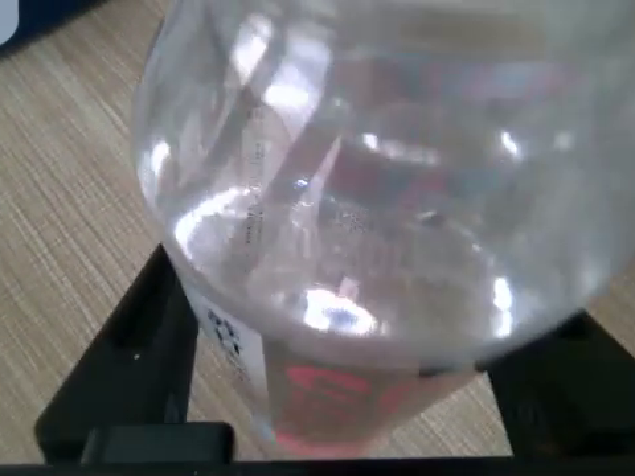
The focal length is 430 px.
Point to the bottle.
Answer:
(400,198)

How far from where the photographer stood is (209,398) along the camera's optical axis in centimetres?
18.6

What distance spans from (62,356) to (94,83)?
0.15 meters

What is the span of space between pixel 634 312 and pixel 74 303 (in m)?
0.26

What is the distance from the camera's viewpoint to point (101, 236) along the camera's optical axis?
209 millimetres

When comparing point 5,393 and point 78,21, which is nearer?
point 5,393

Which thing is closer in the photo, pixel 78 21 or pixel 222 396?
pixel 222 396

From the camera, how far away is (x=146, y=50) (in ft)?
0.82

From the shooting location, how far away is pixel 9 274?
0.20m

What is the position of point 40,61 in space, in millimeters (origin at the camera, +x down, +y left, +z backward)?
(-105, 165, -246)

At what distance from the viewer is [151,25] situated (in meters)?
0.26

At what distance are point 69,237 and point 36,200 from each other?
0.03 metres

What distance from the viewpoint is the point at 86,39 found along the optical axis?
0.830 ft

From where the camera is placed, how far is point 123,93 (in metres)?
0.24

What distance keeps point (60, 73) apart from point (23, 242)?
0.350 feet

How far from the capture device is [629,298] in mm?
207

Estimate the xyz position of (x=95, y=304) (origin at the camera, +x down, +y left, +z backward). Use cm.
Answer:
(3.1, 10.4, -19.7)
